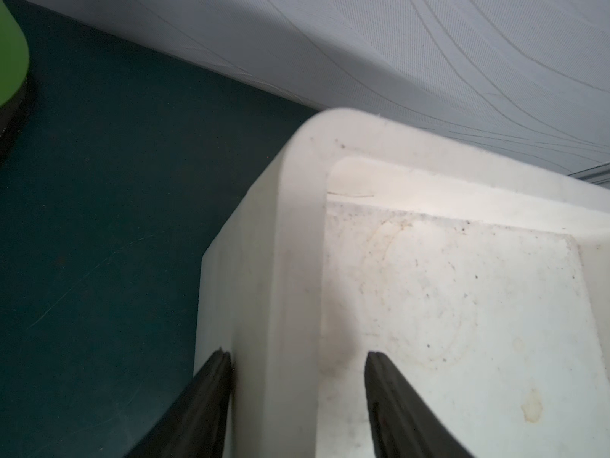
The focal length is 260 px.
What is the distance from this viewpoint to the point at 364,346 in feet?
0.37

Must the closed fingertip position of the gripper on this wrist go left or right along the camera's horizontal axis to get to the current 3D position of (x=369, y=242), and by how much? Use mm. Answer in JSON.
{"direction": "right", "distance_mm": 32}

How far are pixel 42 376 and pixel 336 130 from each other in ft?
1.10

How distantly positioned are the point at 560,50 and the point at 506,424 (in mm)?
415

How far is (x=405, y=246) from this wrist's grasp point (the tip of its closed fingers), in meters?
0.07

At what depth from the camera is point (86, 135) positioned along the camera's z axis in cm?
28.3

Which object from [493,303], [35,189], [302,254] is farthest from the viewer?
[35,189]

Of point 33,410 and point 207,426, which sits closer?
point 207,426

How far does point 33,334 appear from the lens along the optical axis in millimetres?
238

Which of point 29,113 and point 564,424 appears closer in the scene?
point 564,424

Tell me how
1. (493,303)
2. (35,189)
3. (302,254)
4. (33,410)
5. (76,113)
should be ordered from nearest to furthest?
1. (302,254)
2. (493,303)
3. (33,410)
4. (35,189)
5. (76,113)

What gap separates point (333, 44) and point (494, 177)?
0.30 metres

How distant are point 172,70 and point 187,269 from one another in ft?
0.82

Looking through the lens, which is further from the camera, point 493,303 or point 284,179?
point 493,303

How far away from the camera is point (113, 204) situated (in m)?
0.28

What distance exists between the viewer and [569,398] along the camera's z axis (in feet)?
0.51

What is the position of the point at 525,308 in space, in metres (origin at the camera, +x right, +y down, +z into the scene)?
(0.130, 0.044, 0.154)

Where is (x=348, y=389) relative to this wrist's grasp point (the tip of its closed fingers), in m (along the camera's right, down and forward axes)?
(0.020, 0.014, 0.012)

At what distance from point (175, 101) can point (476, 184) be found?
359 mm

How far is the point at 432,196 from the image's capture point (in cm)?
11.5

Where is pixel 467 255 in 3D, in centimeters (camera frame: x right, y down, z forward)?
(9.1, 1.4, 14.6)

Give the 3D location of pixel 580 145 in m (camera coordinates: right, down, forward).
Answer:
(0.517, -0.147, 0.485)

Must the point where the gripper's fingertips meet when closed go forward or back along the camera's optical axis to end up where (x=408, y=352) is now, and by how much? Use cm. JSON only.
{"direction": "forward", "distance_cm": 2.5}

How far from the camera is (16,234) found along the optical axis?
24.4 centimetres

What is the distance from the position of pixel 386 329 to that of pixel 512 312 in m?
0.09

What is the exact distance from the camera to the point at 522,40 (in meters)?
0.31

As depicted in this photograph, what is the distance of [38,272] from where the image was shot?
0.25m
